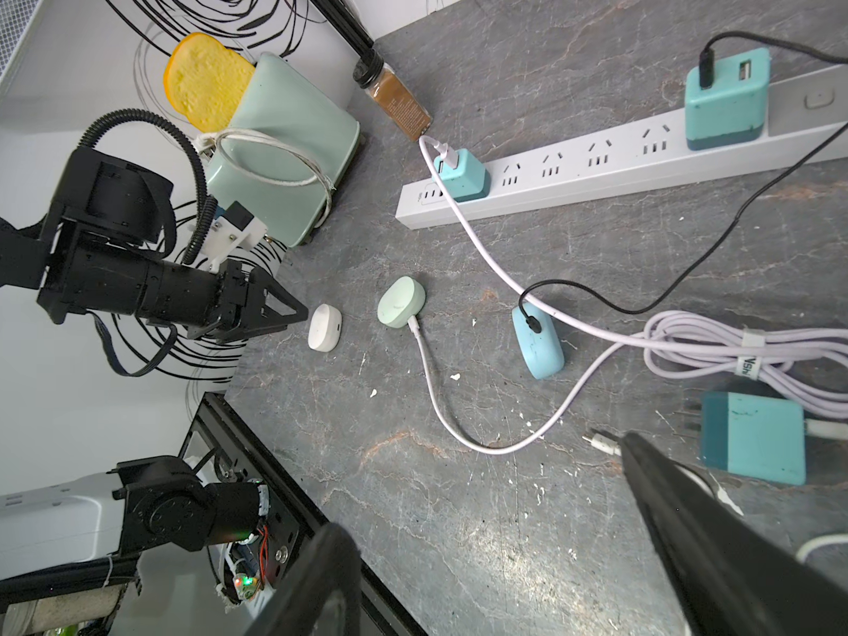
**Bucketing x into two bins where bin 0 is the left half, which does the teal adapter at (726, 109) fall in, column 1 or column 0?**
Column 1

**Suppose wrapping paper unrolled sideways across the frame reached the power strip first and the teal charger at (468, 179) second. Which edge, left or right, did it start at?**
Right

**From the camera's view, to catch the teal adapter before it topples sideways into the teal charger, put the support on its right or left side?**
Left

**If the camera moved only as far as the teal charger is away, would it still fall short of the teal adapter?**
No

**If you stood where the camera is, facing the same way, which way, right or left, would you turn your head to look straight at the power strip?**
Right

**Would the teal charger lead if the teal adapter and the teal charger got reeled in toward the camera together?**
No

